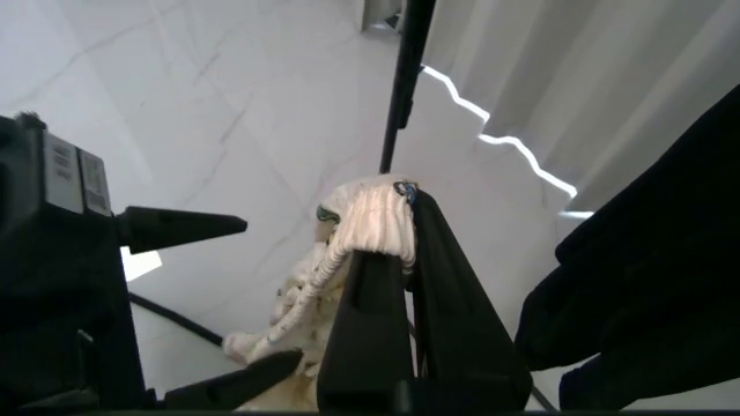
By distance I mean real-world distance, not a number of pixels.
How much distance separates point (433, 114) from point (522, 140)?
34.1cm

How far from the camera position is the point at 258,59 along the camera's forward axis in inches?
60.59

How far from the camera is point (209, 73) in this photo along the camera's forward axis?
146.0 cm

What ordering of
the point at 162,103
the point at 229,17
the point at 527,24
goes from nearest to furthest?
the point at 527,24 < the point at 162,103 < the point at 229,17

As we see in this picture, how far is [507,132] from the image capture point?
137.3 centimetres

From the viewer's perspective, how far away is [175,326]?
92.1cm

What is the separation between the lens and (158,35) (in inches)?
61.29

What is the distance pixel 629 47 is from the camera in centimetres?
95.6

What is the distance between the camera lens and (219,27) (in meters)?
1.633

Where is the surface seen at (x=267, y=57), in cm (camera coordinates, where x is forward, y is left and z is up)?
(155.6, 41.4, 61.7)

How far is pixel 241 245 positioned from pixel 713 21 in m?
1.241

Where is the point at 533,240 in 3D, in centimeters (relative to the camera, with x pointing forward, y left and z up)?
(116.8, -51.7, -10.9)

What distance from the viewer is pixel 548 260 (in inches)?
44.59

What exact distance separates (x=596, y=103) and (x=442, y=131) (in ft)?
1.646

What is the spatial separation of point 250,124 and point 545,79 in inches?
39.08

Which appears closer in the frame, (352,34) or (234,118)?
(234,118)

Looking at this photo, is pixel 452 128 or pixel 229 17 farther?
pixel 229 17

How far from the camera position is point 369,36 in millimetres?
1705

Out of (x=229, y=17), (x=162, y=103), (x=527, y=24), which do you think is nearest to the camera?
(x=527, y=24)

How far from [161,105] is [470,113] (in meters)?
1.144

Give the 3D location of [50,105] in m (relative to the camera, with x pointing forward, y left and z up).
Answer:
(1.265, 1.079, 0.340)

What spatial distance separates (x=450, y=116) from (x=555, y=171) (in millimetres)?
433

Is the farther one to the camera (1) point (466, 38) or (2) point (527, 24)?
(1) point (466, 38)
